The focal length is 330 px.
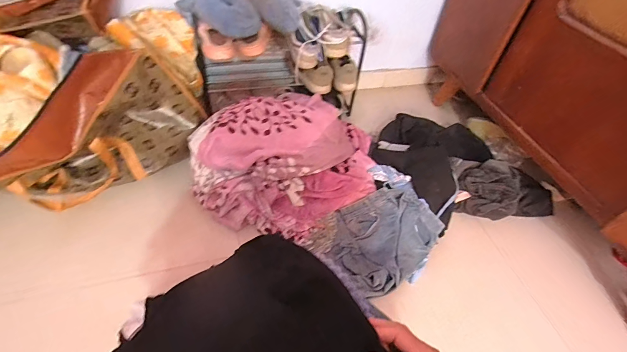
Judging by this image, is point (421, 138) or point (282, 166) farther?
point (421, 138)

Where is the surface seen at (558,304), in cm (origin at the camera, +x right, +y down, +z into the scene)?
(73.0, 38.4, 98.3)

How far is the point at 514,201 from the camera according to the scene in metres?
1.12

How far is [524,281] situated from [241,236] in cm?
87.7

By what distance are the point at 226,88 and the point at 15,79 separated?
2.234 feet

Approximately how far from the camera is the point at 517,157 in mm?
1312

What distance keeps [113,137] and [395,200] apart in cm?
87.2

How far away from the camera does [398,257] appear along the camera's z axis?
37.10 inches

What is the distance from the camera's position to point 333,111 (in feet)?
3.83

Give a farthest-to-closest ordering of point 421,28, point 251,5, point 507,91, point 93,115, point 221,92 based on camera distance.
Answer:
point 421,28 > point 221,92 > point 507,91 > point 251,5 > point 93,115

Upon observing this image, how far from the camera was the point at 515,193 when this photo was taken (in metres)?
1.12

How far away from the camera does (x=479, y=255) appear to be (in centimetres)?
108.9

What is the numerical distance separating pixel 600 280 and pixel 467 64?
0.87m

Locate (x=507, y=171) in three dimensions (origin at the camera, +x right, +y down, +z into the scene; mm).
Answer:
(686, -15, 1163)

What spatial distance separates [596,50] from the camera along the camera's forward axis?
893 mm

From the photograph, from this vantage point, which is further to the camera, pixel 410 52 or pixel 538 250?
pixel 410 52

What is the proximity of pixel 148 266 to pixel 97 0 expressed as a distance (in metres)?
0.74

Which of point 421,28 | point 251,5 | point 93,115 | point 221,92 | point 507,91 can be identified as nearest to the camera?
point 93,115

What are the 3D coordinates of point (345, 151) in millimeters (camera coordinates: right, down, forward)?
(97, -75, 1011)

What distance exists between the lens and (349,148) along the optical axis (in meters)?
1.05

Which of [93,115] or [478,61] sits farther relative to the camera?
[478,61]

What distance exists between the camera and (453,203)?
3.675 feet

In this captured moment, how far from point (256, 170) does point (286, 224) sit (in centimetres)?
20.9
